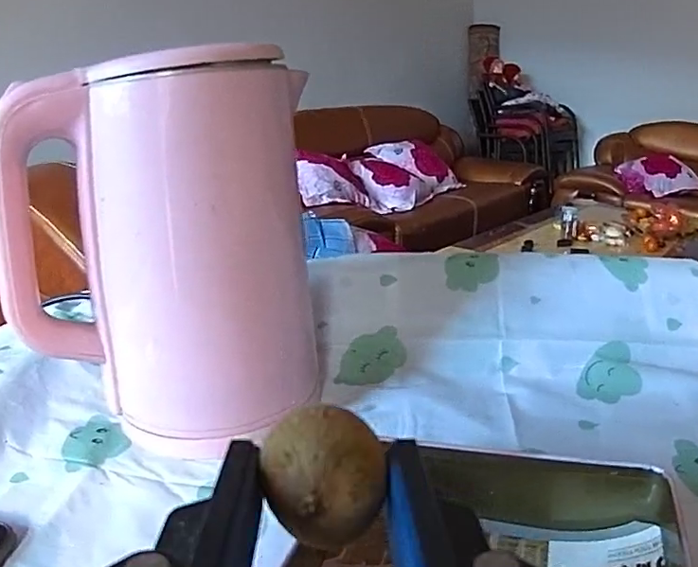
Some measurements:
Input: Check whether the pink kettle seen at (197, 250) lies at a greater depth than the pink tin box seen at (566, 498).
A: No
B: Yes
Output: B
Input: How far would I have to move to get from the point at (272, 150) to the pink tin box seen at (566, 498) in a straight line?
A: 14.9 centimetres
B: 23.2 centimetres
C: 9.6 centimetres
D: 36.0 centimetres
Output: B
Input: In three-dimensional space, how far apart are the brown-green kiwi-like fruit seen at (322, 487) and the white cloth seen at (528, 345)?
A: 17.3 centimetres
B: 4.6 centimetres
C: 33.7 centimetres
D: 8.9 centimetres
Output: C
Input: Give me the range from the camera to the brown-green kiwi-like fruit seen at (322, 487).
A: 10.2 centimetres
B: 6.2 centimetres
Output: A
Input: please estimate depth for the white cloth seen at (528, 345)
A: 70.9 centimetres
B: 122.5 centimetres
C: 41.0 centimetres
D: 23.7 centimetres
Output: C
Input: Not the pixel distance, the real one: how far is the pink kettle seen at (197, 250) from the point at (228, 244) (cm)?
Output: 1.7 centimetres
